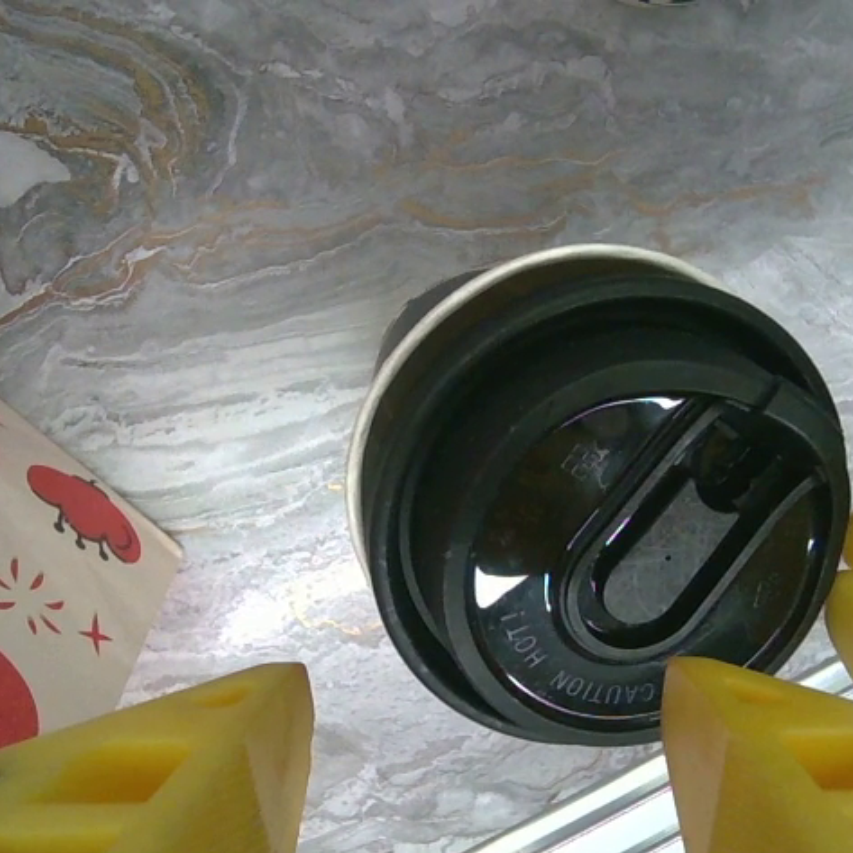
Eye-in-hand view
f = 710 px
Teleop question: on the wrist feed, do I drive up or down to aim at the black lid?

Up

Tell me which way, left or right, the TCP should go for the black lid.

Right

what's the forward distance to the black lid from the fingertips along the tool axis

0.9 inches

